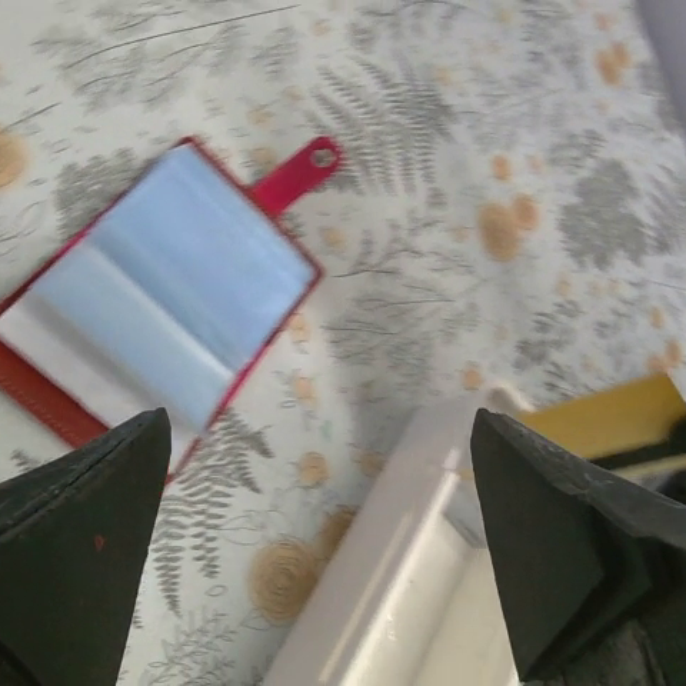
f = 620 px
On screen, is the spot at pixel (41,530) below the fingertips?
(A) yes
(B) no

(A)

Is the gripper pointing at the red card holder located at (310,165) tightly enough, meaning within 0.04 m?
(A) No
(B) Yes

(A)

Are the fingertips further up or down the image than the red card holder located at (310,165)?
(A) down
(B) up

(A)

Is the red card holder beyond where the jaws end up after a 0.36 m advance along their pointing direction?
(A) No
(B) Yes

(A)

